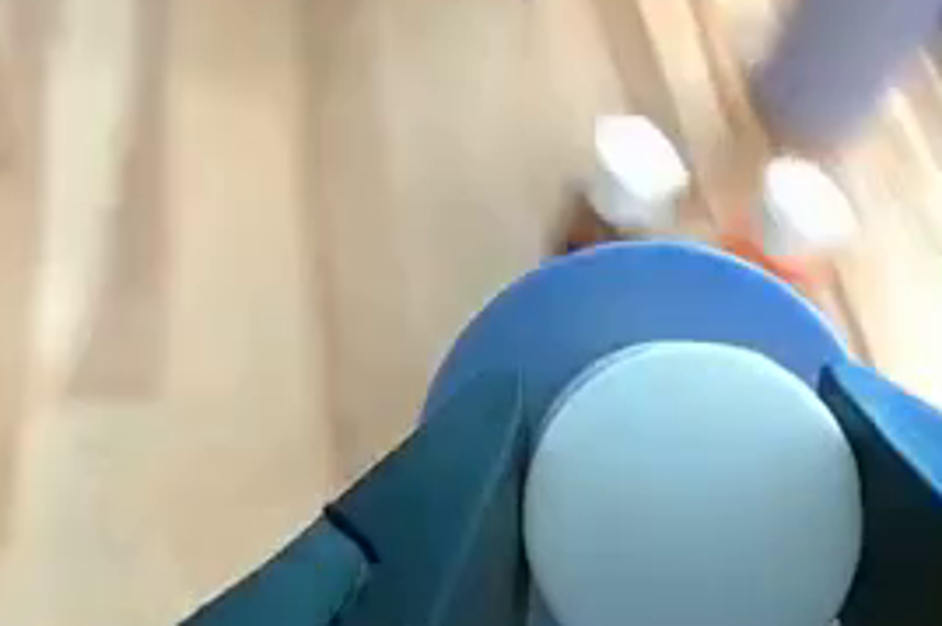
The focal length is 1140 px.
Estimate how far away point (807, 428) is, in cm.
9.4
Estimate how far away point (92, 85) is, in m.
0.450
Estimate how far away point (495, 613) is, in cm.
7.9
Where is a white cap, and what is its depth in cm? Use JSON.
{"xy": [639, 176], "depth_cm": 35.4}
